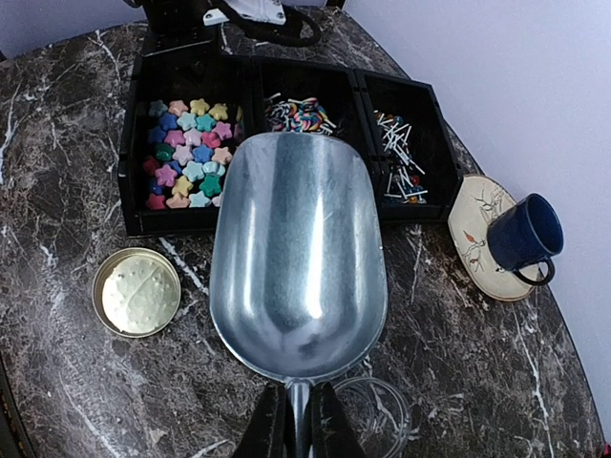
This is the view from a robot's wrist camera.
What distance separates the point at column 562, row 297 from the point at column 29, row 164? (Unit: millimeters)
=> 820 mm
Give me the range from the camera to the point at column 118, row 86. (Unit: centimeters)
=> 37.1 cm
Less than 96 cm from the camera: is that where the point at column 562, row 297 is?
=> yep
